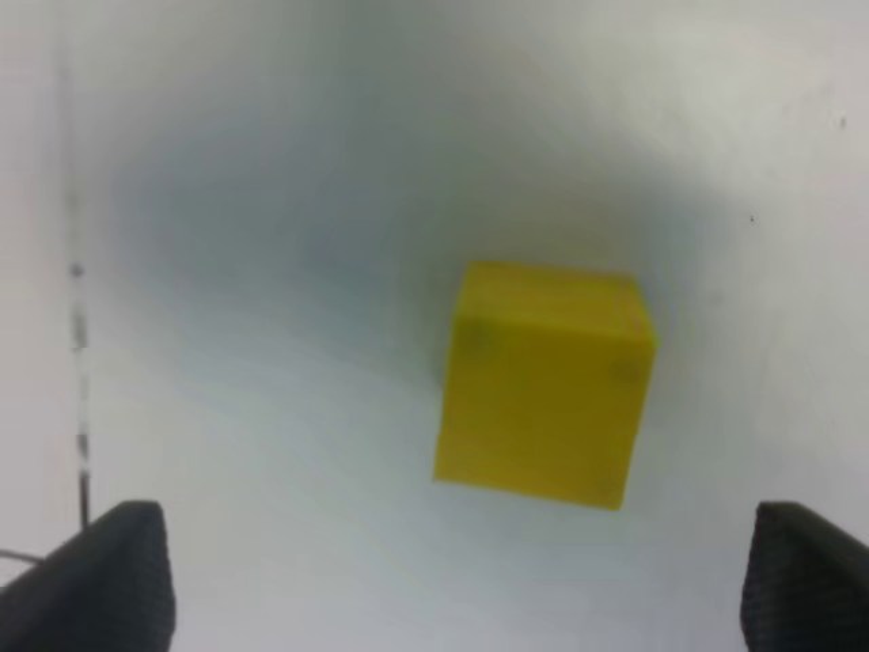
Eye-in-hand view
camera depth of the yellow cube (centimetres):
16.7
